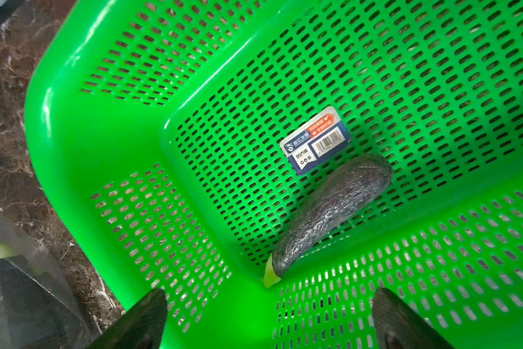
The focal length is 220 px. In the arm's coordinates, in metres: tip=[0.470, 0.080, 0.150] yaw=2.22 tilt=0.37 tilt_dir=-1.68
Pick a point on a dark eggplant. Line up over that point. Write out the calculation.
Dark eggplant: at (331, 207)
Where the gripper would land: (300, 209)
Error right in the picture ~ 0.025 m
Error up in the picture ~ 0.008 m
Picture right, in the arm's axes = (cos(yaw), sin(yaw)) = (cos(2.22), sin(2.22)) = (-0.605, 0.797)
Picture up, in the arm's axes = (-sin(yaw), cos(yaw)) = (-0.797, -0.605)
Move = error right * picture right + error up * picture up = 0.025 * (-0.605, 0.797) + 0.008 * (-0.797, -0.605) = (-0.022, 0.015) m
New position = tip + move = (0.470, 0.080) + (-0.022, 0.015) = (0.448, 0.095) m
Length of the move = sqrt((-0.022)**2 + 0.015**2) = 0.027 m
Lined up to begin with (within 0.02 m)? 0.027 >= 0.02, so no
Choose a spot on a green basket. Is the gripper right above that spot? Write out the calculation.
Green basket: at (66, 140)
Where the gripper would land: (300, 209)
Error right in the picture ~ -0.161 m
Error up in the picture ~ 0.056 m
Picture right, in the arm's axes = (cos(yaw), sin(yaw)) = (cos(2.22), sin(2.22)) = (-0.605, 0.797)
Picture up, in the arm's axes = (-sin(yaw), cos(yaw)) = (-0.797, -0.605)
Move = error right * picture right + error up * picture up = -0.161 * (-0.605, 0.797) + 0.056 * (-0.797, -0.605) = (0.053, -0.162) m
New position = tip + move = (0.470, 0.080) + (0.053, -0.162) = (0.523, -0.082) m
Length of the move = sqrt(0.053**2 + (-0.162)**2) = 0.170 m
Lined up (within 0.02 m)? 0.170 >= 0.02, so no
